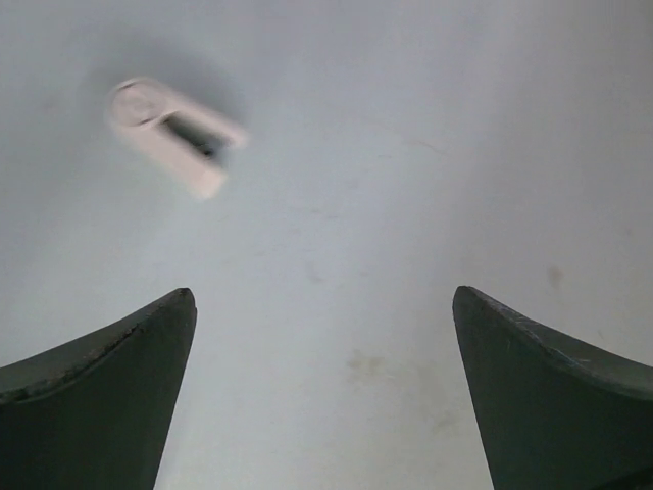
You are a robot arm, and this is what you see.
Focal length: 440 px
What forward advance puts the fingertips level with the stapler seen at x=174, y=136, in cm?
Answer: About 10.8 centimeters, forward only.
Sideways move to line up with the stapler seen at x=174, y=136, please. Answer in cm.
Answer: Roughly 7.8 centimeters left for the stapler seen at x=174, y=136.
